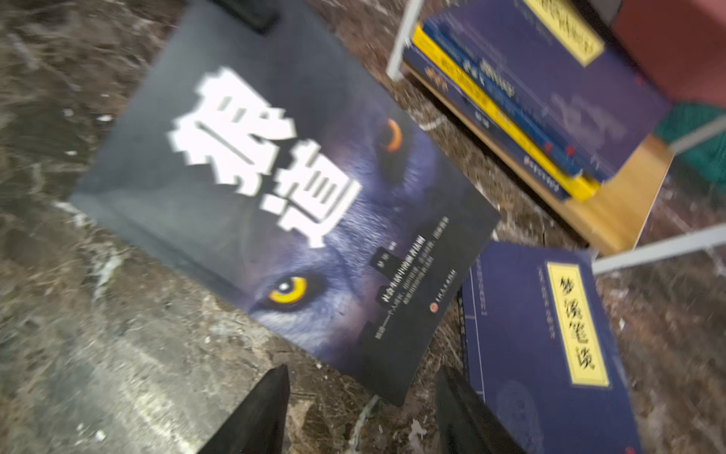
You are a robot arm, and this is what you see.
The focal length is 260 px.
To guide a person at the camera from the navy book at <543, 363> to the dark book at <266, 172>, do I say go left or right?
Left

If the arm is centered on the navy book at <543, 363> and needs to be centered on the dark book at <266, 172>, does it move right or left in the camera view?
Left

When handing tools across in bottom-to-top image order, which of the dark book at <266, 172> or the navy book at <543, 363> passes over last?
The dark book

If a second camera were placed far out along the first camera's view direction, facing back at it, which object would it see as closer, the navy book at <543, 363> or the dark book at <266, 172>?
The navy book

Cropping in from just one edge, from which edge, top or bottom, would the dark book at <266, 172> survive longer than the navy book at <543, 363>?
Bottom

